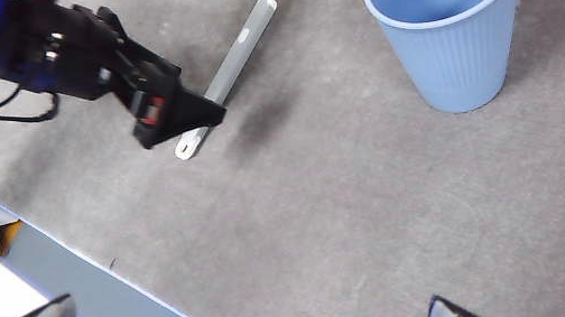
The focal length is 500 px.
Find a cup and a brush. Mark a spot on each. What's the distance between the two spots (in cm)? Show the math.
Cup: pixel (447, 21), depth: about 25.9 cm
Brush: pixel (240, 55), depth: about 46.3 cm
Offset across the image: about 12.0 cm
Depth offset = 46.3 - 25.9 = 20.4 cm
Straight-line distance = sqrt(offset across the image^2 + depth offset^2) = sqrt(12.0^2 + 20.4^2) = 23.7 cm
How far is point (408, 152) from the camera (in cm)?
35.9
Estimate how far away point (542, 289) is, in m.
0.291
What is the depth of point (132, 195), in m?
0.472
